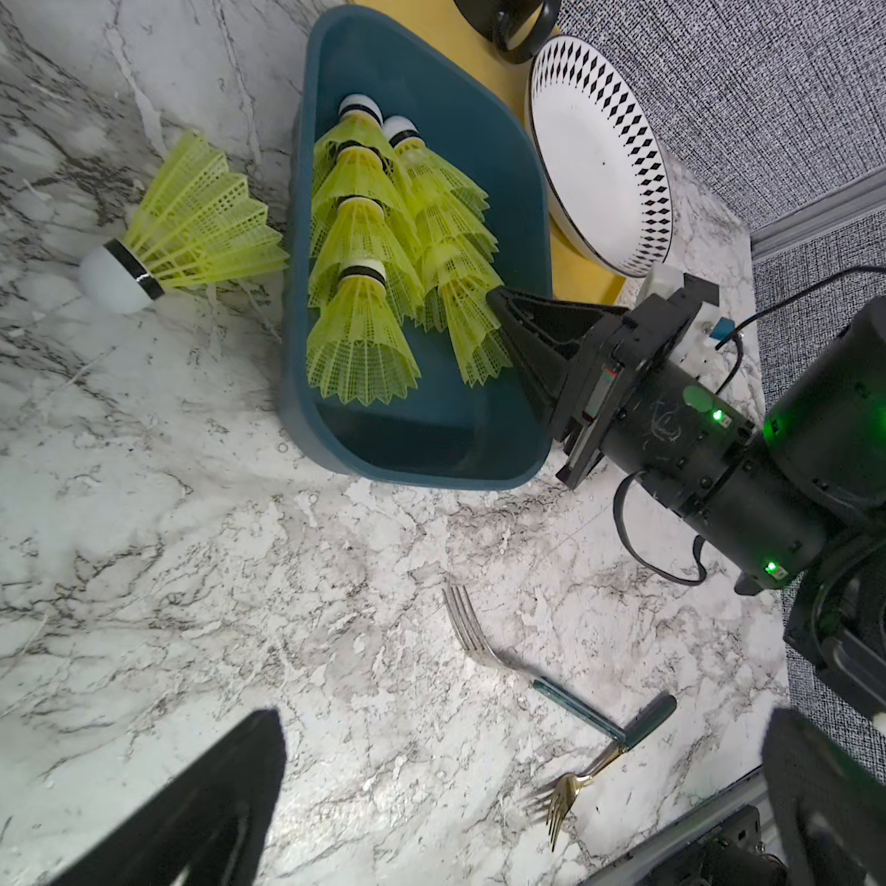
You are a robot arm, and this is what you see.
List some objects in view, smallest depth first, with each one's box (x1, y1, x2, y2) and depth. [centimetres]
yellow shuttlecock: [79, 132, 288, 314]; 21.7 cm
yellow shuttlecock: [306, 259, 420, 405]; 26.8 cm
yellow shuttlecock: [309, 197, 424, 320]; 26.9 cm
yellow shuttlecock: [310, 145, 418, 259]; 27.0 cm
yellow shuttlecock: [312, 94, 401, 193]; 28.8 cm
yellow shuttlecock: [383, 116, 488, 216]; 30.2 cm
silver fork: [444, 583, 628, 746]; 31.9 cm
blue plastic bin: [279, 6, 552, 490]; 34.1 cm
gold fork: [546, 693, 676, 851]; 36.6 cm
white patterned bowl: [525, 35, 674, 278]; 50.1 cm

